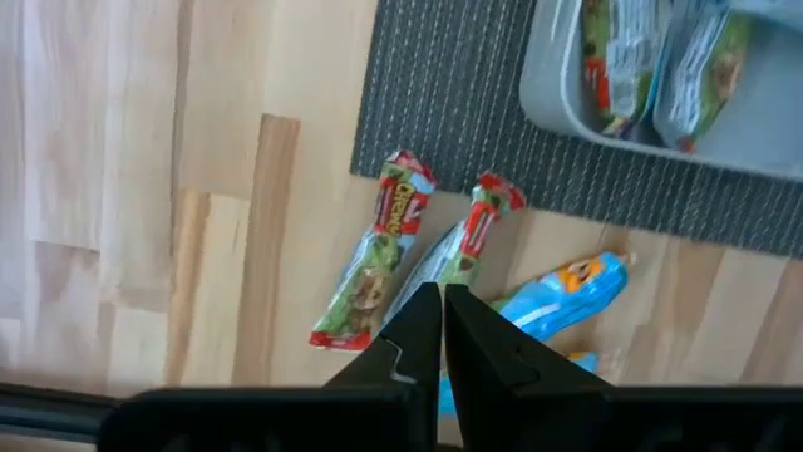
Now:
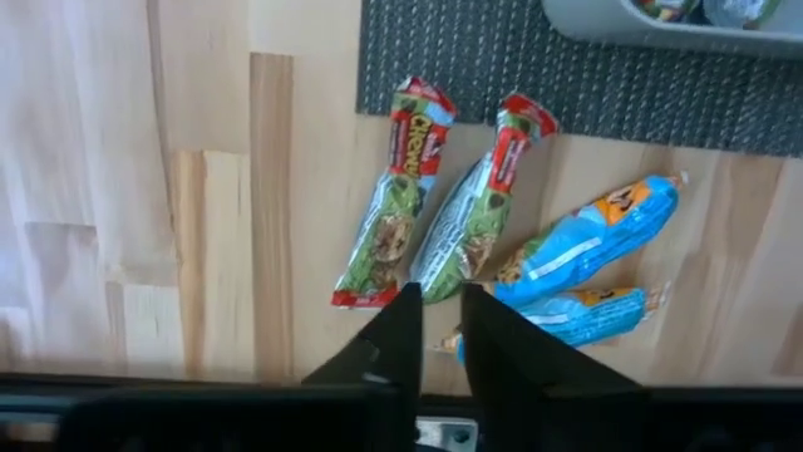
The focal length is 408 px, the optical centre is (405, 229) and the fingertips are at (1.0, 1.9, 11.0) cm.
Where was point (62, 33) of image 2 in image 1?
[101, 83]
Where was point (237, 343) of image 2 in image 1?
[217, 371]
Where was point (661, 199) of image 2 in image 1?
[613, 274]
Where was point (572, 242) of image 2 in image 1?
[534, 306]
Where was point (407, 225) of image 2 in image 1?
[384, 278]
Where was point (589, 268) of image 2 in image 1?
[547, 330]
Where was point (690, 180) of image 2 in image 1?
[639, 260]
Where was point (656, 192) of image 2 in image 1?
[609, 268]
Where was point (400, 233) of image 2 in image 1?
[378, 285]
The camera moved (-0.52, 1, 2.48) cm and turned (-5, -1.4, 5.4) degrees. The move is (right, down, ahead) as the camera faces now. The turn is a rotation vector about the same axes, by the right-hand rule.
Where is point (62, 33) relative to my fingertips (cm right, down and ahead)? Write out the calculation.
In image 1: (101, 83)
Lens distortion: small
Without the rotation = (101, 83) rotated by (5, 1.4, -5.4) degrees = (93, 74)
Parallax in y = 74 - 33 = 41 px
Pixels from centre = 74 - 229 = -155 px
Depth = (focal length · move down - pixels from centre · move ahead) / parallax = (408 · 1 - (-155) · 2.48) / 41 = (408 - (-384.4)) / 41 = 792.4 / 41 = 19.3 cm
Right of the camera ≈ -16.5 cm
Down from the camera ≈ -9.4 cm
Offset = (right, down, depth) - fingertips = (-16.5, -9.4, 19.3) - (1.0, 1.9, 11.0) = (-17.5, -11.3, 8.3) cm
Is that point where the fingertips would close? no
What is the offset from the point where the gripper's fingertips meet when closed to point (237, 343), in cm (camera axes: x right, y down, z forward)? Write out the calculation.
In image 1: (217, 371)
Lens distortion: small
Without the rotation = (217, 371) rotated by (5, 1.4, -5.4) degrees = (246, 347)
Parallax in x = 246 - 237 = 9 px, too small to triangulate
Depth by eye ≈ 25.6 cm
Right of the camera = (x - centre x) · depth / focal length = (237 - 405) · 25.6 / 408 = -10.5 cm
Down from the camera = (y - centre y) · depth / focal length = (343 - 229) · 25.6 / 408 = 7.2 cm
Offset = (right, down, depth) - fingertips = (-10.5, 7.2, 25.6) - (1.0, 1.9, 11.0) = (-11.5, 5.3, 14.6) cm
Is that point where the fingertips would close? no
